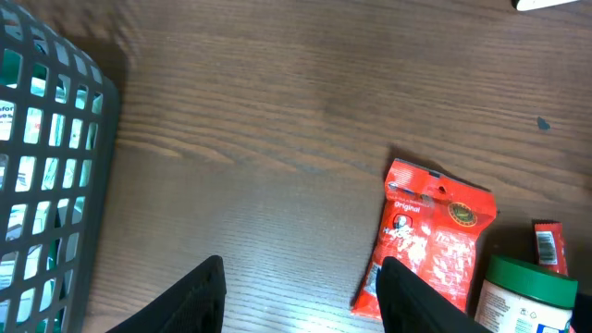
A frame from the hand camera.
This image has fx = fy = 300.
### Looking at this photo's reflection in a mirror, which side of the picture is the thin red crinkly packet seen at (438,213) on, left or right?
left

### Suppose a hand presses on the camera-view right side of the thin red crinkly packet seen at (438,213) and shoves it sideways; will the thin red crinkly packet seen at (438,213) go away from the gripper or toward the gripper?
toward the gripper

